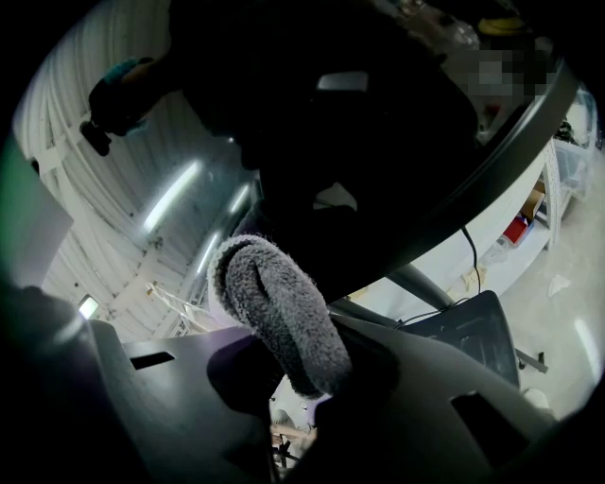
* **depth reading for the spot at pixel 385,281:** 60.7 cm
* **camera range to the spot at pixel 419,276:** 26.6 cm
* **3D dist the spot at pixel 385,281 to the spot at pixel 419,276:** 37.6 cm
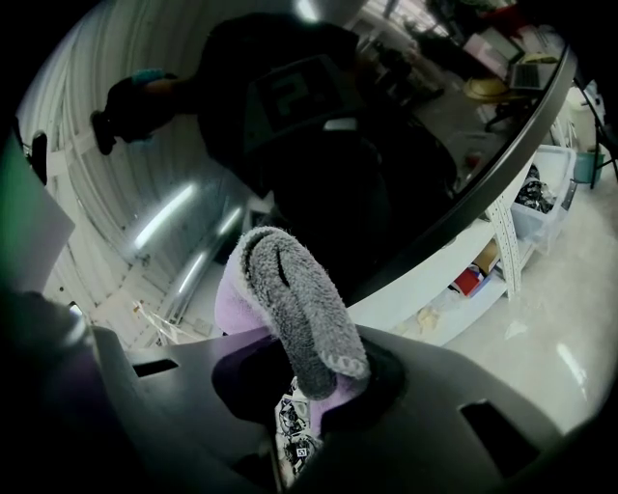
* **depth reading for the spot at pixel 439,271:** 43.7 cm
* **camera range to the spot at pixel 423,340:** 68.3 cm
* **3D dist the spot at pixel 423,340 to the spot at pixel 403,334:** 14.8 cm
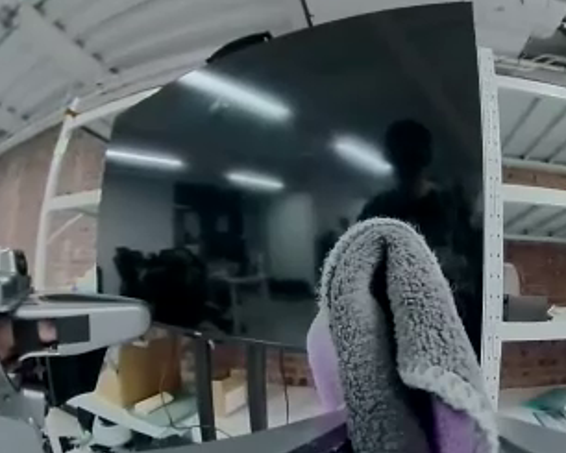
* **depth reading for the spot at pixel 315,148:** 57.9 cm
* **camera range to the spot at pixel 402,172:** 46.2 cm
* **3D dist the spot at pixel 315,148 to the spot at pixel 165,159:** 51.8 cm
